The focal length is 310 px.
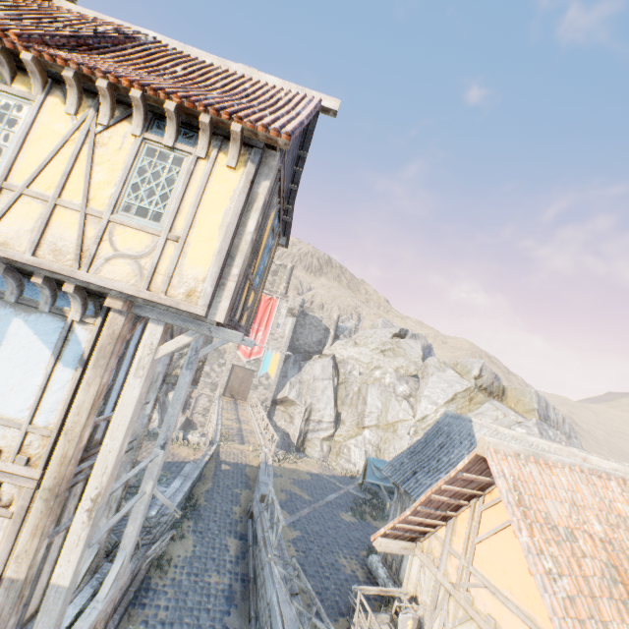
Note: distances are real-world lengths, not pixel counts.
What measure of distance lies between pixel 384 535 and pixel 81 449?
245 inches

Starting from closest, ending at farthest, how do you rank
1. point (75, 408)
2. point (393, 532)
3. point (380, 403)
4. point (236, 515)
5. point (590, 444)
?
point (75, 408), point (393, 532), point (236, 515), point (380, 403), point (590, 444)

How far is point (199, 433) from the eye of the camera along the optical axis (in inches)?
1395

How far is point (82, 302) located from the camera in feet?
16.2

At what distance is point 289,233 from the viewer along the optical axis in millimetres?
9391

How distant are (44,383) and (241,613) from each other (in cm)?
1074

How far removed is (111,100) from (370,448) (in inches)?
1362

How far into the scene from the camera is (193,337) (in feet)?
16.8

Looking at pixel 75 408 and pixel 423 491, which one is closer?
pixel 75 408

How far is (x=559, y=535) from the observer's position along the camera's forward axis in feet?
14.7

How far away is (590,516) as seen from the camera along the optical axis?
5.02 meters

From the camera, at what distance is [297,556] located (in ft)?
37.2

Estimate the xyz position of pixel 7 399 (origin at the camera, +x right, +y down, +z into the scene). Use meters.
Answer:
(-4.71, 1.31, 4.83)

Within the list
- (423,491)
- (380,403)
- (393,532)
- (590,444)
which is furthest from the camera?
(590,444)

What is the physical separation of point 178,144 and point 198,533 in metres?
14.7

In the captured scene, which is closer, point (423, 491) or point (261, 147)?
point (261, 147)

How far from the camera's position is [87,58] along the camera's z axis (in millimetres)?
5207

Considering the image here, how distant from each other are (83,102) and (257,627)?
14088 mm

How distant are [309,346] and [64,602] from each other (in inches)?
1584

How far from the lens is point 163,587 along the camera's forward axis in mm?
10555

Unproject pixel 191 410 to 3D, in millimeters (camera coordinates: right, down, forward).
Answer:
(-14437, 11216, 36812)

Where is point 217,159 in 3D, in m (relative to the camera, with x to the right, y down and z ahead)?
(-1.56, -2.50, 5.07)
